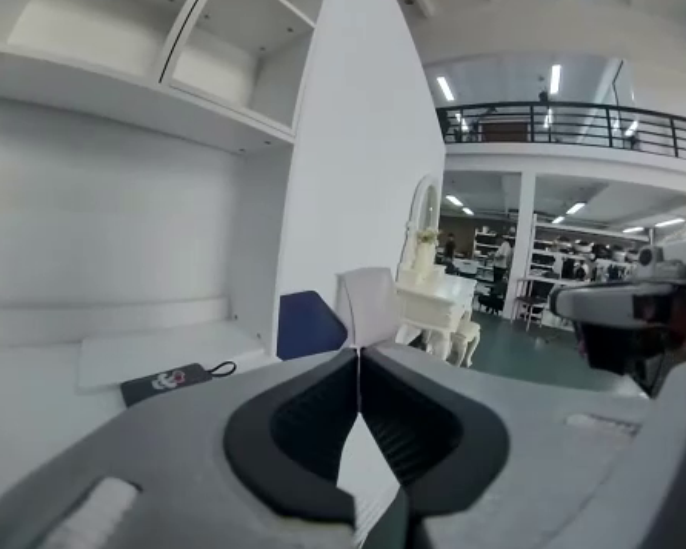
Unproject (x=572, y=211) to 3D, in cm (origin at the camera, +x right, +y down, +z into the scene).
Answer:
(505.5, -119.2, 362.3)

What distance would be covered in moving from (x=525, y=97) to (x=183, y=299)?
6.32 meters

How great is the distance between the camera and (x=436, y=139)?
69.73 inches

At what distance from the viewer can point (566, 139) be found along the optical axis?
245.0cm

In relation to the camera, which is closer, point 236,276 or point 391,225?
point 236,276

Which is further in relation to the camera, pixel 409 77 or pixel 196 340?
pixel 409 77

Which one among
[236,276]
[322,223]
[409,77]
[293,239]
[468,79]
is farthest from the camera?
[468,79]

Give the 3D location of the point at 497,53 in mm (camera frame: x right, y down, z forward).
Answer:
(2858, -4022, 2563)

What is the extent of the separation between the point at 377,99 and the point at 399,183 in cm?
53.7

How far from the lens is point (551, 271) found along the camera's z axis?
303.6cm

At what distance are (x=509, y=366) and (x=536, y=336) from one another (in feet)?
3.99

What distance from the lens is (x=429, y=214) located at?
1948 mm

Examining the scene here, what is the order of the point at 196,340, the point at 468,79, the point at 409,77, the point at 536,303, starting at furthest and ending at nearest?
the point at 468,79 > the point at 536,303 > the point at 409,77 > the point at 196,340

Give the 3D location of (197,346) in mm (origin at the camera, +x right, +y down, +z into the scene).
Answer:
(-350, 183, 522)

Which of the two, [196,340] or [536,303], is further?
[536,303]

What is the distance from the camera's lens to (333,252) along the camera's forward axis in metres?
1.02

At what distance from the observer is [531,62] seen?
251.4 cm

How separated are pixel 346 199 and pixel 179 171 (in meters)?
0.69

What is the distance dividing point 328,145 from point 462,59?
4.86 meters

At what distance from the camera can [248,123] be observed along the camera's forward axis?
1.216 ft

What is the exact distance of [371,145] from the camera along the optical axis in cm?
105.2

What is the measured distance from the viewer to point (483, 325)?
3.07 meters

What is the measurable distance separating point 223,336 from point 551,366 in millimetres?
2973
